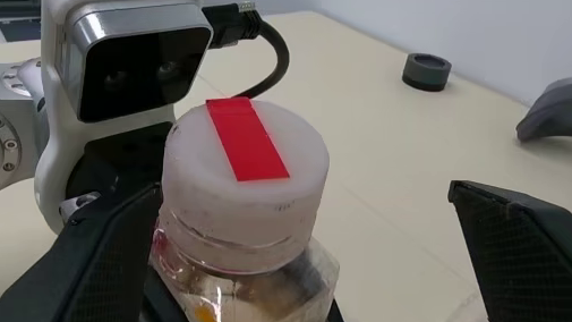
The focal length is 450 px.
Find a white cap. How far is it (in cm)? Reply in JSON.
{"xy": [236, 226], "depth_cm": 10.0}
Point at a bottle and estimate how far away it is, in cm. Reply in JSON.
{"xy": [238, 257], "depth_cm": 10.6}
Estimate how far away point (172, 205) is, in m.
0.108
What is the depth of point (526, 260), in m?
0.074
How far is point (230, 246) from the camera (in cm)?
10.4
